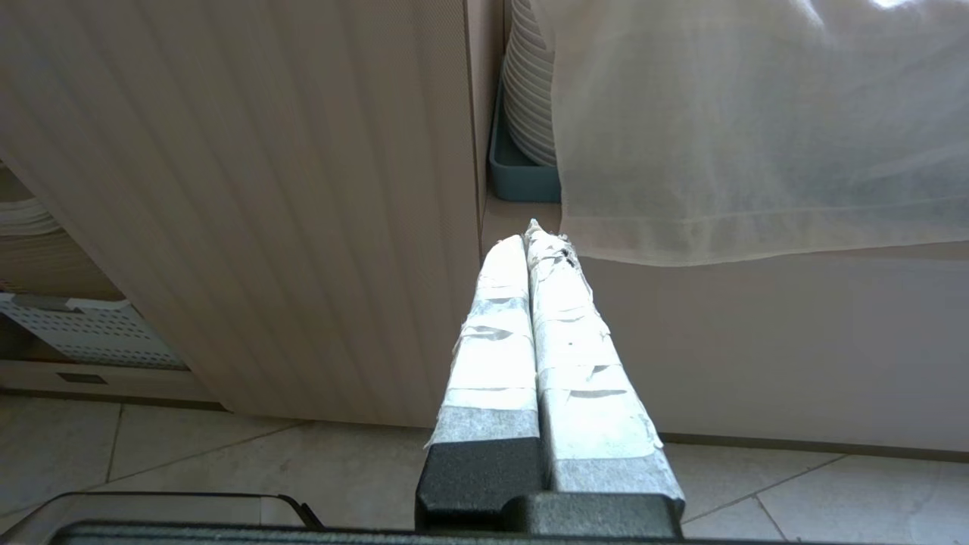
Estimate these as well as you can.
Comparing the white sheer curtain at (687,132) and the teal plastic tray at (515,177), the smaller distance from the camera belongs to the white sheer curtain.
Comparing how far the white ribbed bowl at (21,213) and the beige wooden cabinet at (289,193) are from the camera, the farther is the white ribbed bowl.
